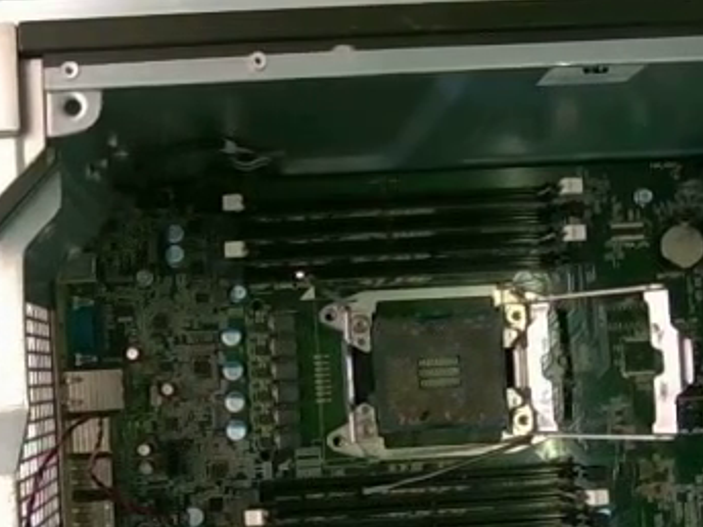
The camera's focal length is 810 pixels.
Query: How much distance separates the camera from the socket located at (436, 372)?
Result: 0.365 m
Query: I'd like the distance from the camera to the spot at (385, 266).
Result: 0.369 m
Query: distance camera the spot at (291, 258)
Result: 0.363 m
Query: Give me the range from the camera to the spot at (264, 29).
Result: 0.220 m
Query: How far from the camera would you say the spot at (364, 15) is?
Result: 0.224 m
